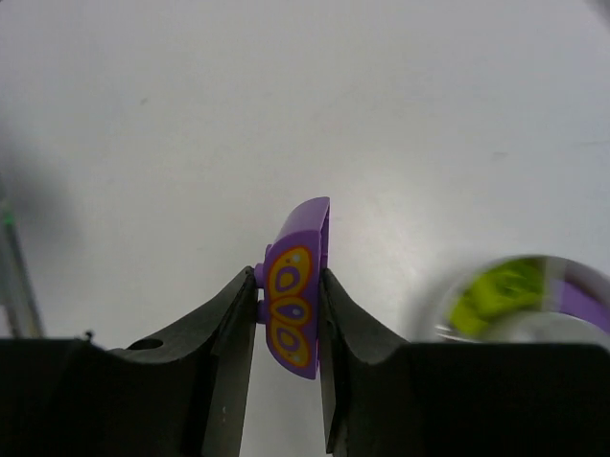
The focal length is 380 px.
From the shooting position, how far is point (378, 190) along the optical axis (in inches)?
15.51

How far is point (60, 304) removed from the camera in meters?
0.424

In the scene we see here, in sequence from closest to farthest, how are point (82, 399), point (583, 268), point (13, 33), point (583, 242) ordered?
point (82, 399)
point (583, 268)
point (583, 242)
point (13, 33)

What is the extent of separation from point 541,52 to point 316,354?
1.397 feet

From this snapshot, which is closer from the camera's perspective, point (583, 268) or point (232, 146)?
point (583, 268)

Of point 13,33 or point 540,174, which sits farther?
point 13,33

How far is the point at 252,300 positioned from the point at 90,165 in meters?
0.421

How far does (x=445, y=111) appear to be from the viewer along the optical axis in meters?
0.398

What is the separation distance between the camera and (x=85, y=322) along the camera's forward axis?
41.6cm

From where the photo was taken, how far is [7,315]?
0.429 meters

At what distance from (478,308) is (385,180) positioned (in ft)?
0.539

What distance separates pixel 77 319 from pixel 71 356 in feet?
1.510

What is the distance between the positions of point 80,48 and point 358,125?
1.236 ft

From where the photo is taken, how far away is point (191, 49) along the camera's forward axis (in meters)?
0.458

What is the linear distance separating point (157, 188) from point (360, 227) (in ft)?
0.770

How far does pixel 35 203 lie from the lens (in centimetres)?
45.3

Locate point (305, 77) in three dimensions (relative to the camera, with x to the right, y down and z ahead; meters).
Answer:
(0.001, -0.173, 0.429)

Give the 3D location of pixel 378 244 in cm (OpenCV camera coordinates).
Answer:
(7.5, 1.7, 38.4)

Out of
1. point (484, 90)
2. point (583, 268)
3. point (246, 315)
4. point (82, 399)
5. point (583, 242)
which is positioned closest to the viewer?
point (82, 399)

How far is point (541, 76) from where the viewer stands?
39.0 cm

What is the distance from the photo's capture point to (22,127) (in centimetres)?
47.5

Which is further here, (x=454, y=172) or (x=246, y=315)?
(x=454, y=172)

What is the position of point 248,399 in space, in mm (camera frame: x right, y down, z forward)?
(-57, 173, 375)
